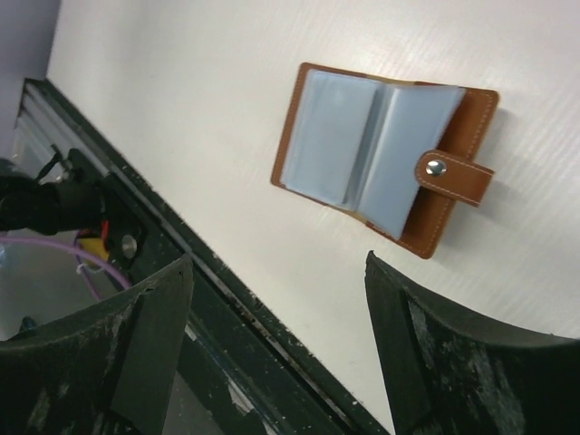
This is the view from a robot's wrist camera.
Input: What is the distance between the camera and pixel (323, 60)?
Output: 0.28m from the camera.
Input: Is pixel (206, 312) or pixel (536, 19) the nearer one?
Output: That's pixel (536, 19).
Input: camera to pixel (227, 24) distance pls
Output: Looks like 0.33m.
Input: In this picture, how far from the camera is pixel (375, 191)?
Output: 0.25m.
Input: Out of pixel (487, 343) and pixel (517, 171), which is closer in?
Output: pixel (487, 343)
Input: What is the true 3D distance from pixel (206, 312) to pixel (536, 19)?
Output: Roughly 0.37m.
